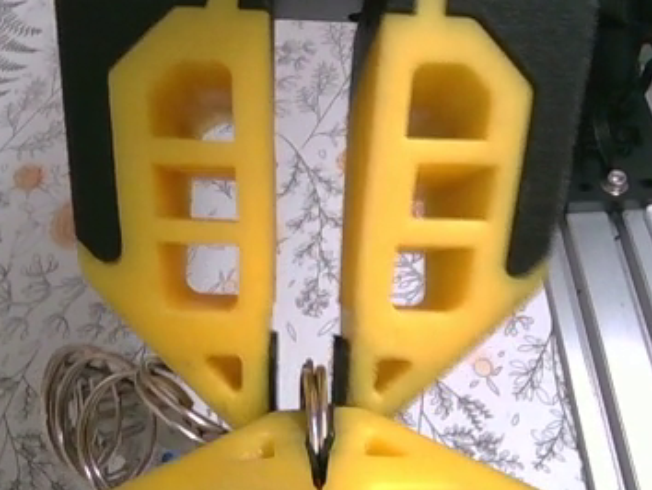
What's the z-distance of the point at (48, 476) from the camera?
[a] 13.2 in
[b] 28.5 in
[a]
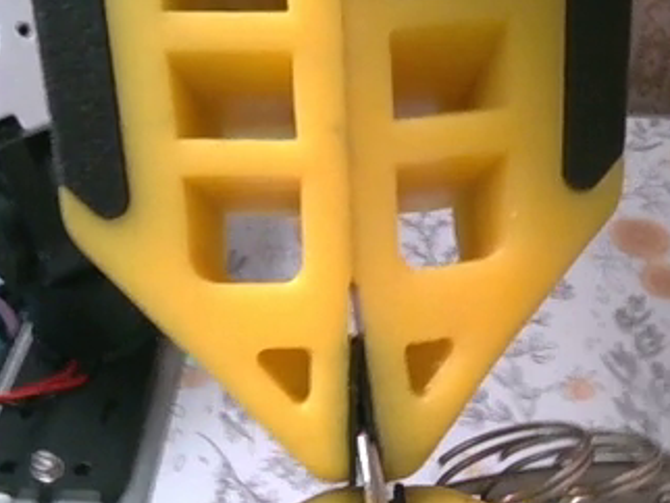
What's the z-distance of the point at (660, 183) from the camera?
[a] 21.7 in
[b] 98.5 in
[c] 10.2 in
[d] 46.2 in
[a]
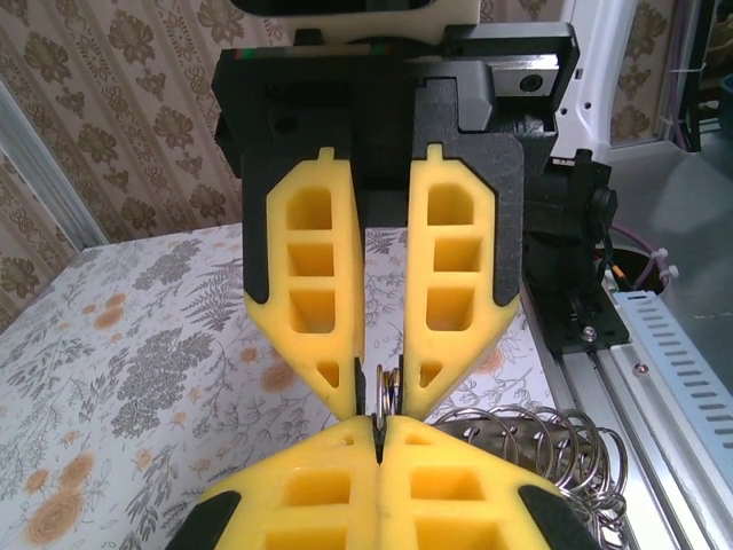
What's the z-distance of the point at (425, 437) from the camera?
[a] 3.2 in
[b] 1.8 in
[a]
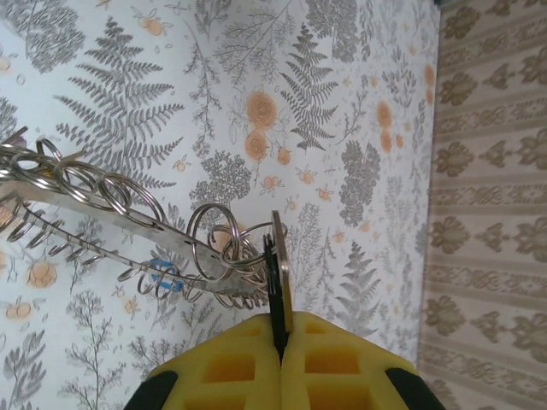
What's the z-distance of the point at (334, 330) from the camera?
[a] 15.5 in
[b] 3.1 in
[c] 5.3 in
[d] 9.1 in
[b]
